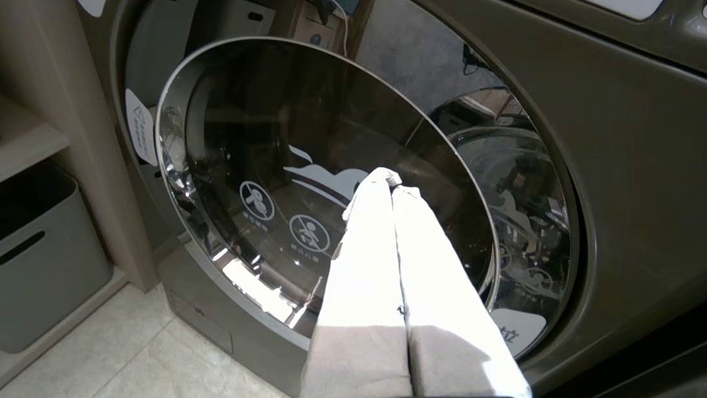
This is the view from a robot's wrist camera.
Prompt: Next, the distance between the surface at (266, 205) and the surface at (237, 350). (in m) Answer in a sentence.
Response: The distance separating the surface at (266, 205) and the surface at (237, 350) is roughly 0.487 meters.

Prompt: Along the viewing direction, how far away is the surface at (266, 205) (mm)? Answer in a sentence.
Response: The surface at (266, 205) is at a depth of 488 millimeters.

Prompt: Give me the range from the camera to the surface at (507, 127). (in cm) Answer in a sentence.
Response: The camera is separated from the surface at (507, 127) by 27.8 centimeters.

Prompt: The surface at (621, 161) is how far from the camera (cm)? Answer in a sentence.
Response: In camera coordinates, the surface at (621, 161) has a depth of 25.6 centimeters.

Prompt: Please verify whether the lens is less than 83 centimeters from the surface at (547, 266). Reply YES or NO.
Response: YES

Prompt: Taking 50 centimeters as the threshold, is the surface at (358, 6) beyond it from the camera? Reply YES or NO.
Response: NO

